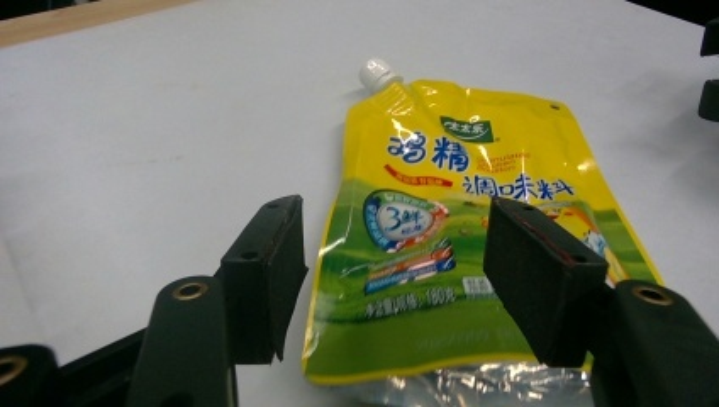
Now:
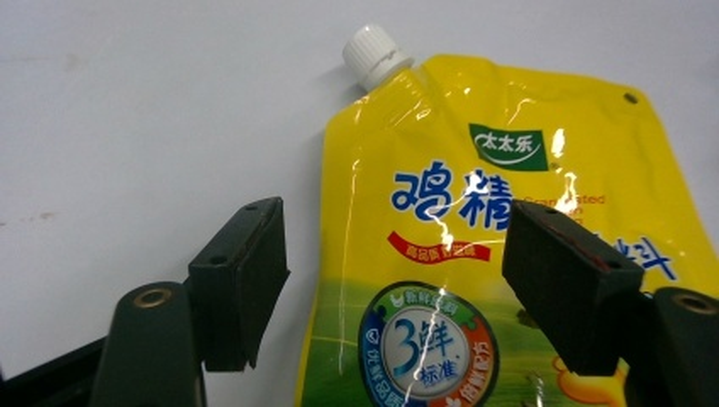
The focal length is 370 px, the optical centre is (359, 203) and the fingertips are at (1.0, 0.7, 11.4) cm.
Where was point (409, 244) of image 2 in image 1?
[397, 172]
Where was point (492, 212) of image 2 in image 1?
[453, 161]
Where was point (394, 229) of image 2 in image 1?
[388, 163]
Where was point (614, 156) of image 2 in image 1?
[540, 136]
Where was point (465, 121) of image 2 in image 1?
[437, 114]
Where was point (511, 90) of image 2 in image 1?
[470, 99]
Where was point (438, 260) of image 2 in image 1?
[416, 184]
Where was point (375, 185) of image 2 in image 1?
[376, 141]
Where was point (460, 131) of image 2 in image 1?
[434, 119]
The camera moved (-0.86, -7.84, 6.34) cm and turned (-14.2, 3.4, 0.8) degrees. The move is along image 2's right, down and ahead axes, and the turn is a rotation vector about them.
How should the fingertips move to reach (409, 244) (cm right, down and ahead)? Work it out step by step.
Match in image 1: (397, 172)
Lens distortion: small
Without the rotation = (397, 172) rotated by (14.2, -3.4, -0.8) degrees = (375, 76)
Shift in y = 76 - 244 = -168 px
Pixels from centre = 76 - 203 = -127 px
Depth = (focal length × move down - pixels from centre × move ahead) / shift = (370 × (-7.84) - (-127) × 6.34) / (-168) = (-2900.8 - (-805.18)) / (-168) = -2095.62 / (-168) = 12.5 cm
Right of the camera = (x - centre x) × depth / focal length = (409 - 359) × 12.5 / 370 = 1.7 cm
Down from the camera = (y - centre y) × depth / focal length = (244 - 203) × 12.5 / 370 = 1.4 cm
From the fingertips = (right, down, depth) - fingertips = (1.7, 1.4, 12.5) - (1.0, 0.7, 11.4) = (0.7, 0.7, 1.1) cm
Between the fingers? maybe
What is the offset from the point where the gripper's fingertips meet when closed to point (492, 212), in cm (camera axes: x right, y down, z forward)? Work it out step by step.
Match in image 1: (453, 161)
Lens distortion: small
Without the rotation = (453, 161) rotated by (14.2, -3.4, -0.8) degrees = (434, 63)
Shift in y = 63 - 212 = -149 px
Pixels from centre = 63 - 203 = -140 px
Depth = (focal length × move down - pixels from centre × move ahead) / shift = (370 × (-7.84) - (-140) × 6.34) / (-149) = (-2900.8 - (-887.6)) / (-149) = -2013.2 / (-149) = 13.5 cm
Right of the camera = (x - centre x) × depth / focal length = (492 - 359) × 13.5 / 370 = 4.9 cm
Down from the camera = (y - centre y) × depth / focal length = (212 - 203) × 13.5 / 370 = 0.3 cm
From the fingertips = (right, down, depth) - fingertips = (4.9, 0.3, 13.5) - (1.0, 0.7, 11.4) = (3.9, -0.4, 2.1) cm
Between the fingers? no
